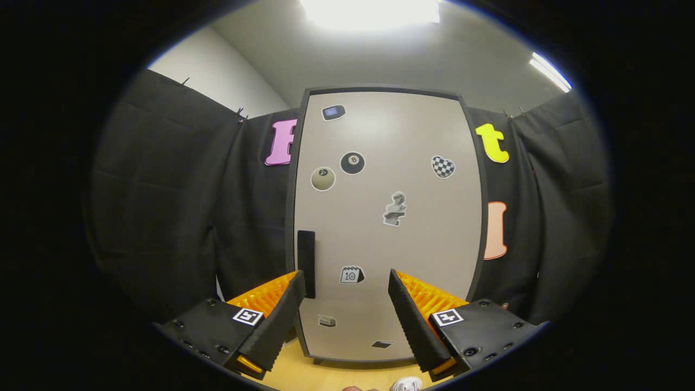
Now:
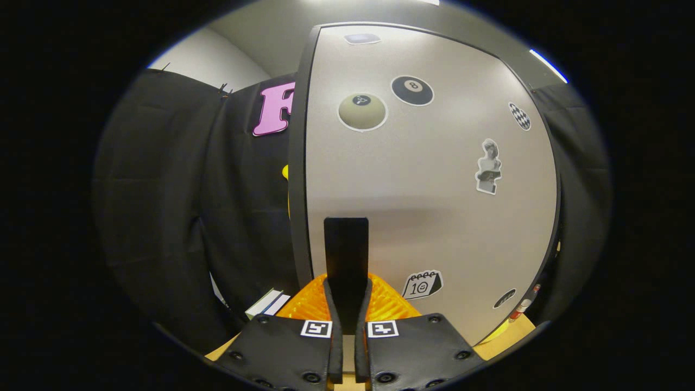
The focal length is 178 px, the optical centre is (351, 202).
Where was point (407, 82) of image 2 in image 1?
[350, 157]
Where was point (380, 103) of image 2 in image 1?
[332, 174]
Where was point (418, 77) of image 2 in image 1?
[359, 151]
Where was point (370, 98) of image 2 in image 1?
[327, 171]
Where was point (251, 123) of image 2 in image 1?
[263, 153]
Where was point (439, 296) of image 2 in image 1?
[364, 286]
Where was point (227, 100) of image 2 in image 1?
[243, 125]
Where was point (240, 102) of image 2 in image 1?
[255, 131]
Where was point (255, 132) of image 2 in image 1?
[266, 162]
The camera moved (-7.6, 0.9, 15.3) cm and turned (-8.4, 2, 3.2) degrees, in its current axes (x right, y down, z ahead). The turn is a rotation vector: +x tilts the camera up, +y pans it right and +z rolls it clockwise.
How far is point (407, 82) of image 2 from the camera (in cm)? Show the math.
Same point in image 1: (350, 157)
Lens distortion: too large to triangulate
Depth ≈ 13.4 cm
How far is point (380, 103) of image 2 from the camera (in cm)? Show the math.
Same point in image 1: (332, 174)
Lens distortion: too large to triangulate
Depth ≈ 13.7 cm
